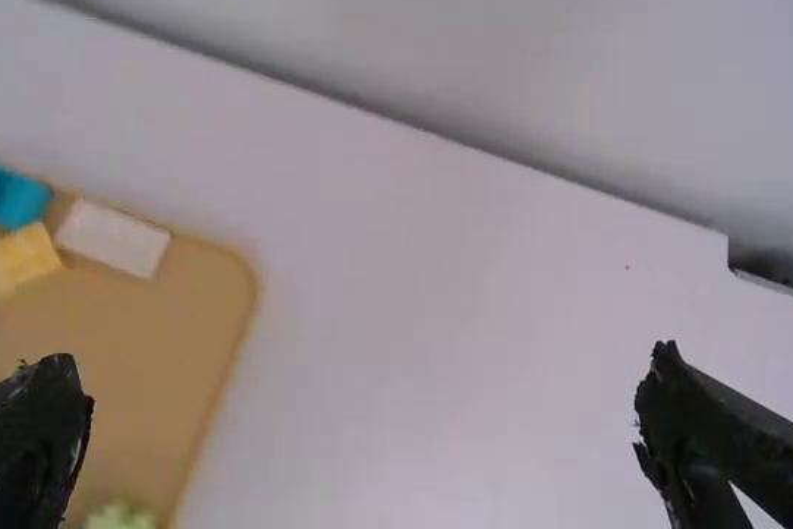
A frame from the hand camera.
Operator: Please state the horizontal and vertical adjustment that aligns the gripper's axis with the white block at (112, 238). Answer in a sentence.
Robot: The sideways and vertical offset from the gripper's axis to the white block at (112, 238) is 15.5 centimeters left and 11.8 centimeters down.
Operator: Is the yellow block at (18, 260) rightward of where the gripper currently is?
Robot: no
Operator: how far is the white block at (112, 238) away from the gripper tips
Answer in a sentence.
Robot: From the end effector fingertips to the white block at (112, 238) it is 30.8 centimeters.
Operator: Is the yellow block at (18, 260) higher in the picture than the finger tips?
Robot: Yes.
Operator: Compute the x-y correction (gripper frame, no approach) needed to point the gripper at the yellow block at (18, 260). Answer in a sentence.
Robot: To line the gripper up with the yellow block at (18, 260) in its own frame, it should move 20.3 centimeters left and 11.9 centimeters down.
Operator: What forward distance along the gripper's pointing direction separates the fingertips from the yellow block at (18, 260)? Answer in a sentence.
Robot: Along the tool axis, the yellow block at (18, 260) sits beyond the tool tip by 21.5 centimeters.
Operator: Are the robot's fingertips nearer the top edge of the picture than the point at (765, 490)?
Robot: Yes.
